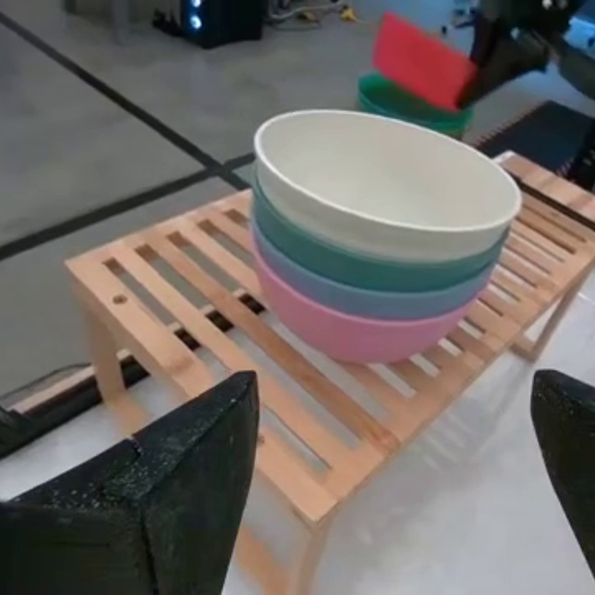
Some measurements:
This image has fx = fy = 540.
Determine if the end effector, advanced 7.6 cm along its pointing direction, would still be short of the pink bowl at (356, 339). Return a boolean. True
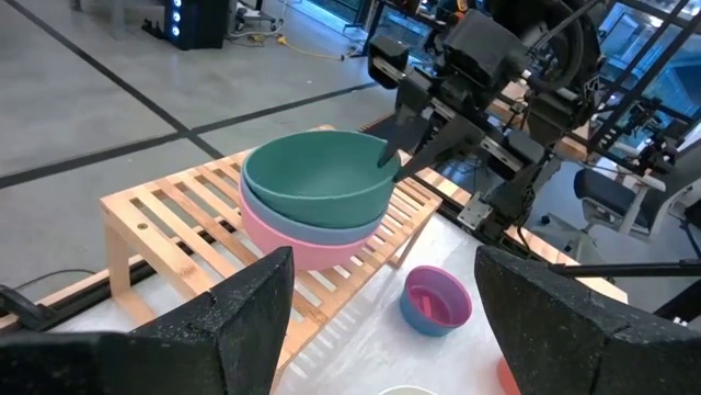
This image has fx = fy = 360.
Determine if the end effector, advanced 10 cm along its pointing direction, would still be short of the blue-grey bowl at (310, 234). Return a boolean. True
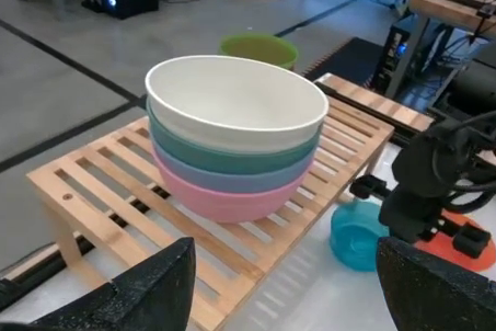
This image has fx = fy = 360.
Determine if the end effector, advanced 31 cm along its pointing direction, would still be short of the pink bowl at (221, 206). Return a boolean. False
